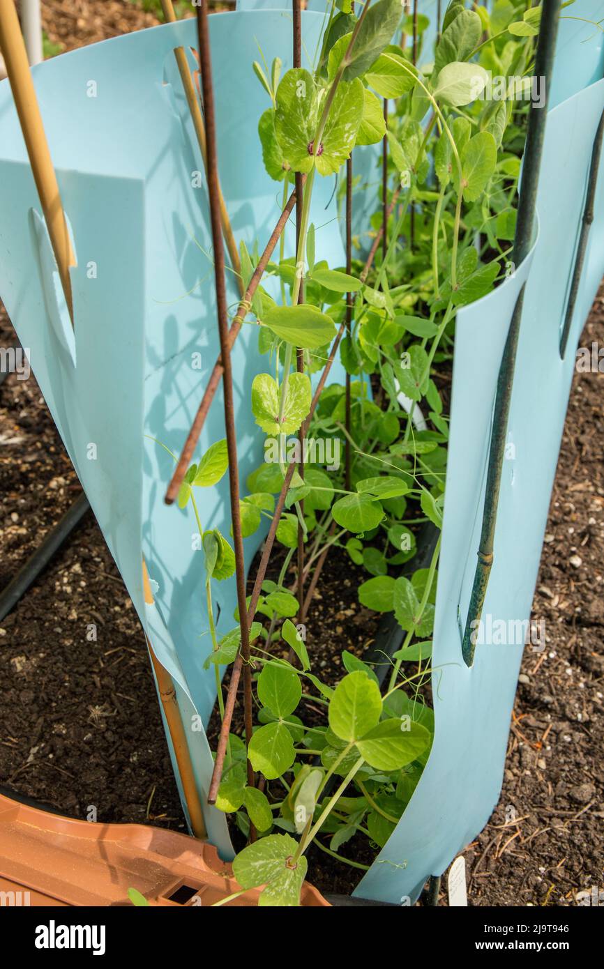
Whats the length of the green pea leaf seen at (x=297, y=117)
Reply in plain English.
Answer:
Roughly 7.4 centimetres.
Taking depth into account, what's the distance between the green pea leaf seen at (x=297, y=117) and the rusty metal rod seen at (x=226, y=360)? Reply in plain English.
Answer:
About 21.9 centimetres, straight-line.
